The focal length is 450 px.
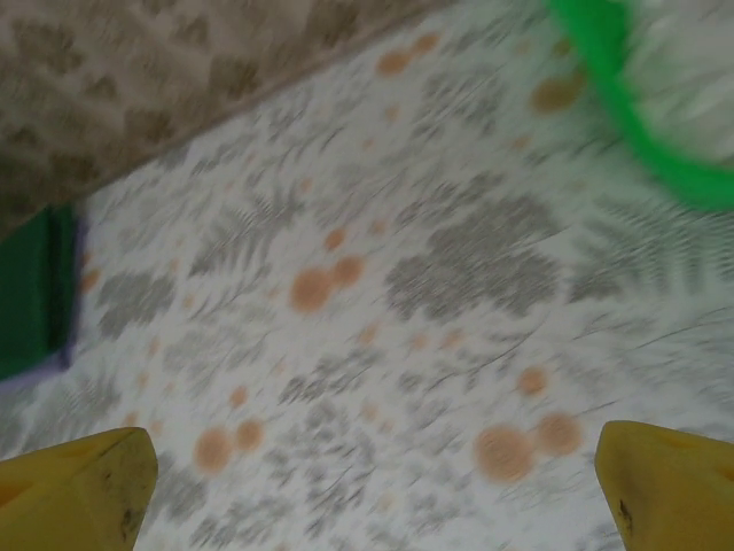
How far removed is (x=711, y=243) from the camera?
1.009 feet

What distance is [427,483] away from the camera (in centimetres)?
32.7

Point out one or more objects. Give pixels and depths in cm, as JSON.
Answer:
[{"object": "green t-shirt", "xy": [29, 293], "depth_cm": 53.1}]

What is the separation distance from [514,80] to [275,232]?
0.911 ft

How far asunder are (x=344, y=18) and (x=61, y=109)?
36.9 cm

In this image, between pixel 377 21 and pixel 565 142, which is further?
pixel 377 21

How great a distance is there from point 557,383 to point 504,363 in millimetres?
40

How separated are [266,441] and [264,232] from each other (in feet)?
0.693

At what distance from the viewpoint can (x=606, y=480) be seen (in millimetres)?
92

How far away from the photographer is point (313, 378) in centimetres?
39.5

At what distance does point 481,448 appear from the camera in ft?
1.054

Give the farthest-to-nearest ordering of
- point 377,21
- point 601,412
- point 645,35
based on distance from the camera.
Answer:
point 377,21, point 645,35, point 601,412

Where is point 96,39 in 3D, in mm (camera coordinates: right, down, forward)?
(-300, -258, 485)

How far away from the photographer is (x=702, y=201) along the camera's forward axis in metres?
0.292

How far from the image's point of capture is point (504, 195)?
0.383 metres

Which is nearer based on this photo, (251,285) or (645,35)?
(645,35)

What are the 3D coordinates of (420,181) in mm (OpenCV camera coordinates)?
(47, -88, 422)

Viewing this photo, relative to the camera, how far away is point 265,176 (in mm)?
508
